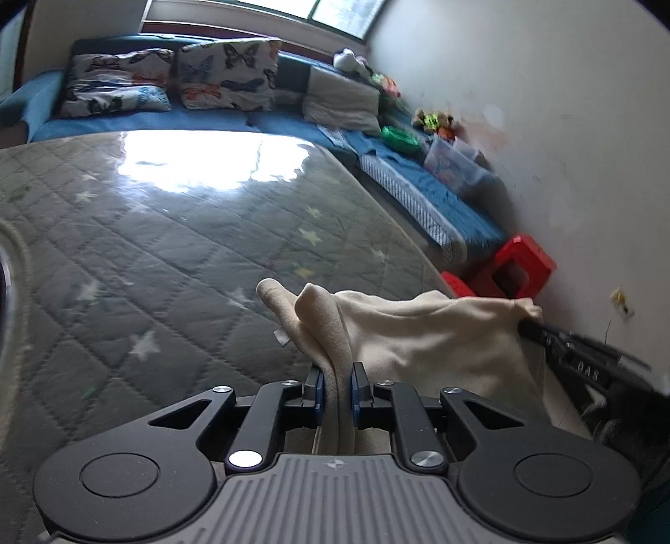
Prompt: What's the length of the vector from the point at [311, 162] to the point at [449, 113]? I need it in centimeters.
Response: 198.0

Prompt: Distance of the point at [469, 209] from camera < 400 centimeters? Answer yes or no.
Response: yes

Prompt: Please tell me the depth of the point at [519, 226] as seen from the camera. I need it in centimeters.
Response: 167.3

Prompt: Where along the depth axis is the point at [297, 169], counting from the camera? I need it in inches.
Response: 17.2

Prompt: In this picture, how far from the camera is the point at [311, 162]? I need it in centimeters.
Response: 47.4

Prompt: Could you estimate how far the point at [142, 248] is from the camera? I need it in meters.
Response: 0.229

